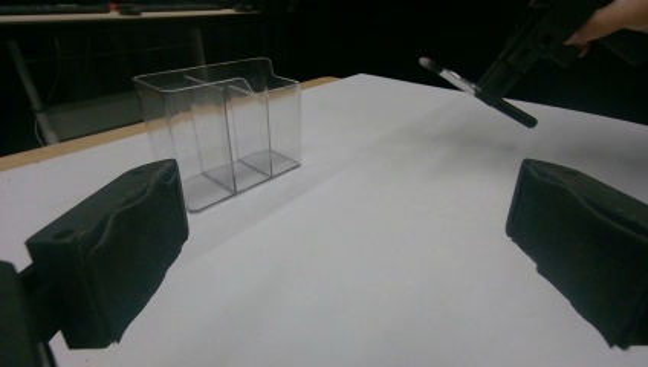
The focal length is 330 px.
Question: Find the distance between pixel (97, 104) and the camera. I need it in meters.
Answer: 1.521 meters

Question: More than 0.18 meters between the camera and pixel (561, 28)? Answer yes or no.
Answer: Yes

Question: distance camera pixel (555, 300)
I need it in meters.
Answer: 0.198 meters

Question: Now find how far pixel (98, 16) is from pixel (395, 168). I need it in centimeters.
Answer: 123.9 centimeters

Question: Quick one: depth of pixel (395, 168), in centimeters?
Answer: 34.9 centimeters

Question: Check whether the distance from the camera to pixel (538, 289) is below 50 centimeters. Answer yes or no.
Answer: Yes

